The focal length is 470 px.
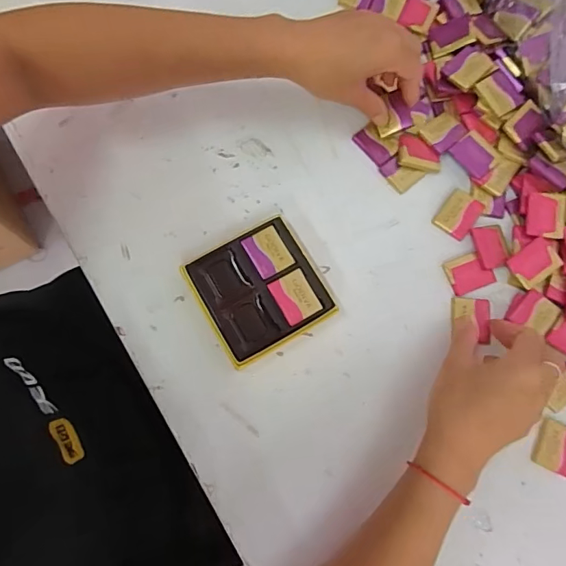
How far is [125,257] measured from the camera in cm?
40.8

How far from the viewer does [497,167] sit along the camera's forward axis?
448 mm

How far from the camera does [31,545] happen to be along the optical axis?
0.422 m

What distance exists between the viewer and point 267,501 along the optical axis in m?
0.370

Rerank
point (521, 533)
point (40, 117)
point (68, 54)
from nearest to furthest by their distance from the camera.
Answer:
point (68, 54) < point (521, 533) < point (40, 117)

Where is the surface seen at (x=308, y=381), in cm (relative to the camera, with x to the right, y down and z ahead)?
(2.1, 8.5, 39.9)

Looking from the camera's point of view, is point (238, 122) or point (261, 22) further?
point (238, 122)

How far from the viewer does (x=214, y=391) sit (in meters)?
0.387

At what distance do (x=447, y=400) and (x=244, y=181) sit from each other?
0.834 ft

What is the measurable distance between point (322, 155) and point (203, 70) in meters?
0.137

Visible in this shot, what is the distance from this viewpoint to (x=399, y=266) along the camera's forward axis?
1.413ft

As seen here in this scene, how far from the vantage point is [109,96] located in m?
0.370

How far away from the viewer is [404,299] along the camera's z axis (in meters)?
0.425

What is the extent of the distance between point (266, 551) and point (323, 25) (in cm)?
41.2

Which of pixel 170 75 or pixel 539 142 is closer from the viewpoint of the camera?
pixel 170 75

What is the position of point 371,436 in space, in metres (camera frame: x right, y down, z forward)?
(0.072, 0.128, 0.390)

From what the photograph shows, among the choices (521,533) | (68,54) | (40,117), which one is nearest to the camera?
(68,54)

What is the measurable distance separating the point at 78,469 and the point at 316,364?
26.2 centimetres

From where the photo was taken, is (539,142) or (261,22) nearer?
(261,22)

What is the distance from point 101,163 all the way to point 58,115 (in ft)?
0.206

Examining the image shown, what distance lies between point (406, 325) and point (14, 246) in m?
1.018

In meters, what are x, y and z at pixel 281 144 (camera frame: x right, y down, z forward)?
(-0.003, -0.131, 0.447)

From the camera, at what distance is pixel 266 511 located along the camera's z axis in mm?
367
